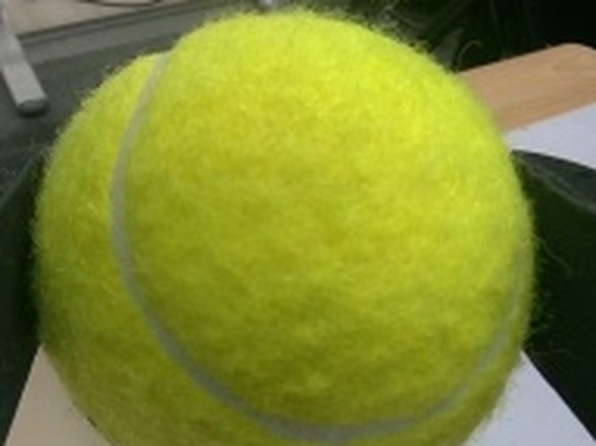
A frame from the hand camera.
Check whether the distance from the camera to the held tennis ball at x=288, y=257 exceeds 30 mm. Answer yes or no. Yes
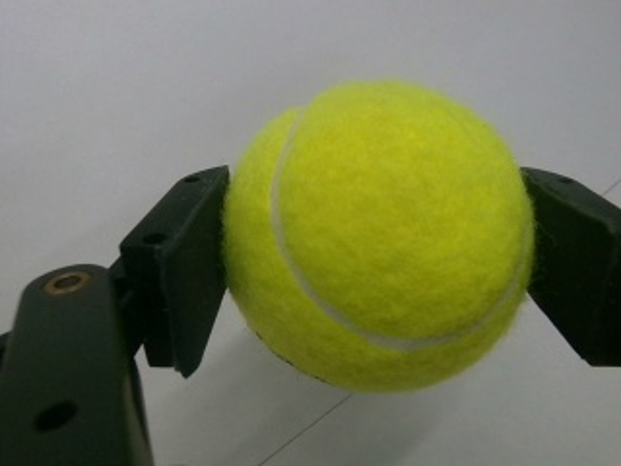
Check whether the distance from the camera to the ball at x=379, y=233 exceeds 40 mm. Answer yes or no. Yes
